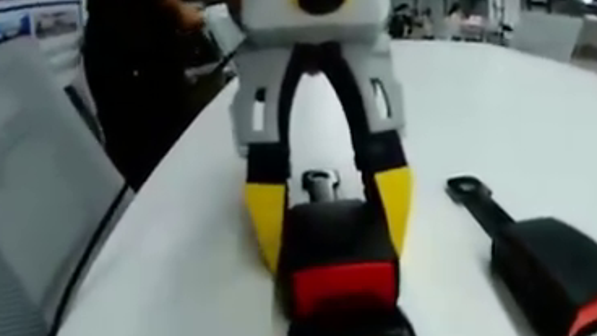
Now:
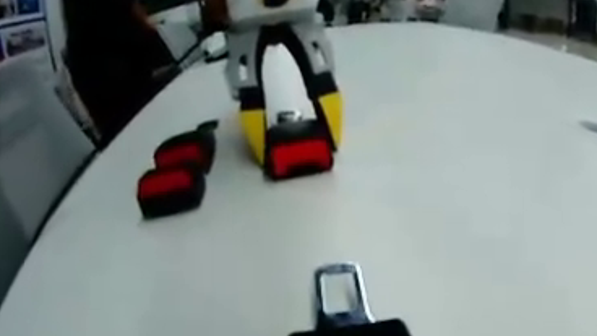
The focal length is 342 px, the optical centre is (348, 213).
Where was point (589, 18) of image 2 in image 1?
out of view
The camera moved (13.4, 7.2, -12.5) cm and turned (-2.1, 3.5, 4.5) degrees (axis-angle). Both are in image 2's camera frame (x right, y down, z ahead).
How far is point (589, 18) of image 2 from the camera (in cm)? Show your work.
Same point in image 1: out of view, so can't triangulate
Depth by eye ≈ 393.3 cm
